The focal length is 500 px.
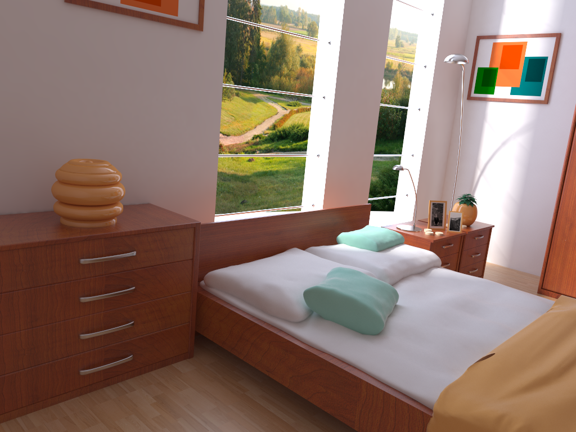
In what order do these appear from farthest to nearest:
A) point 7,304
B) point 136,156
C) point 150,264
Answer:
point 136,156
point 150,264
point 7,304

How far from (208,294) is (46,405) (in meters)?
0.74

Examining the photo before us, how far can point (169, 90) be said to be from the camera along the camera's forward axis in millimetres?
2320

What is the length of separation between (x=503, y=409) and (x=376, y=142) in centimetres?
489

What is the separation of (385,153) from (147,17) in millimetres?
4363

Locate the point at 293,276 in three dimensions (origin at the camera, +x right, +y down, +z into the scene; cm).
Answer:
(3, 27, 223)

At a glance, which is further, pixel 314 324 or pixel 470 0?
pixel 470 0

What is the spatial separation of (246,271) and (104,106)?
0.93 meters

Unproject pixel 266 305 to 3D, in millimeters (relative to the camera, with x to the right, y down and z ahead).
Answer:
(-87, 361, 2009)

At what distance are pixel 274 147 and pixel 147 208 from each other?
3341 millimetres

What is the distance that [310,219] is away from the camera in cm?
285

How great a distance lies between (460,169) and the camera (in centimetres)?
434

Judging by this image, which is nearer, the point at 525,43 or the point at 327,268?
the point at 327,268

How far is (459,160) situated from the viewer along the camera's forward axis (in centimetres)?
414

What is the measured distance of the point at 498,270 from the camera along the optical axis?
4011mm

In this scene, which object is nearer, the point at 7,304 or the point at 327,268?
the point at 7,304

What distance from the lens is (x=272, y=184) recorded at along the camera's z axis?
5.58 metres

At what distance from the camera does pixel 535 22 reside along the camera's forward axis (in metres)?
3.82

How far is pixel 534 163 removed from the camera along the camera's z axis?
3.92 metres

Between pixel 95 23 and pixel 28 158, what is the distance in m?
0.61

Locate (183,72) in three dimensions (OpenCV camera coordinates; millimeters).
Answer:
(-492, -676, 2354)

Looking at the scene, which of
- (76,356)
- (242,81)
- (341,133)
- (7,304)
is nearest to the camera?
(7,304)

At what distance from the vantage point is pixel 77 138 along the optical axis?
2.07 meters
